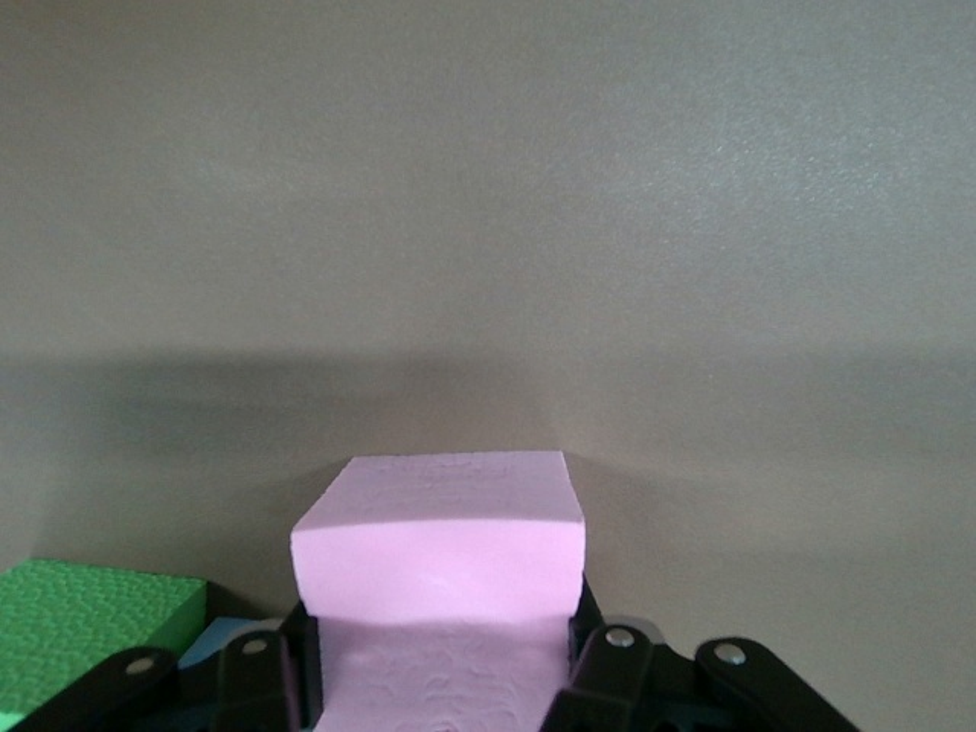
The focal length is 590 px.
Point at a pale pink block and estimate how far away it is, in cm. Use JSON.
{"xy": [473, 537], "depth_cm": 12.2}
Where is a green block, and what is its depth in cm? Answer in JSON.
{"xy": [69, 616], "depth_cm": 16.7}
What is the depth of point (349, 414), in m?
0.179
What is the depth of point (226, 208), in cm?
17.1
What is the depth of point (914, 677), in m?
0.182
